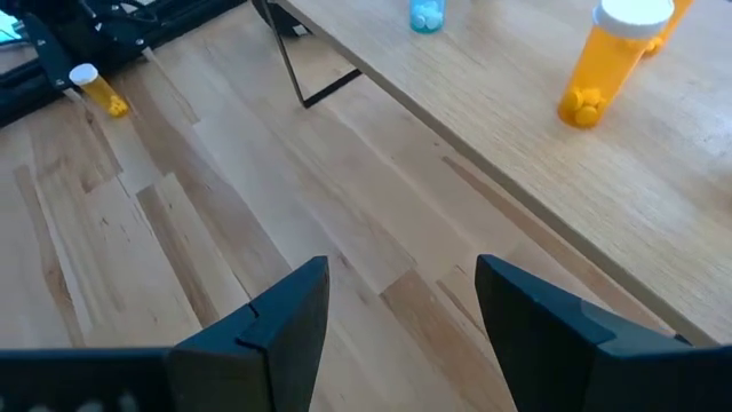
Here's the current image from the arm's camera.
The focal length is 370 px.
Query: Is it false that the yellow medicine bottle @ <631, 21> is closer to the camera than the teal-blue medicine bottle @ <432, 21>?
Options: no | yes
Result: no
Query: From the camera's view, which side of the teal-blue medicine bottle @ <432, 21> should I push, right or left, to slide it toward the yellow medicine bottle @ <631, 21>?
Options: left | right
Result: left
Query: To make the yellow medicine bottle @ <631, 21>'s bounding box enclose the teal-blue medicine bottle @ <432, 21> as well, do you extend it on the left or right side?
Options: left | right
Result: left
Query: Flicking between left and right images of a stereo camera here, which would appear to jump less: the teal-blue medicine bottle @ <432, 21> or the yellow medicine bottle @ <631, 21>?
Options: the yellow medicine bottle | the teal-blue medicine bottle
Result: the teal-blue medicine bottle
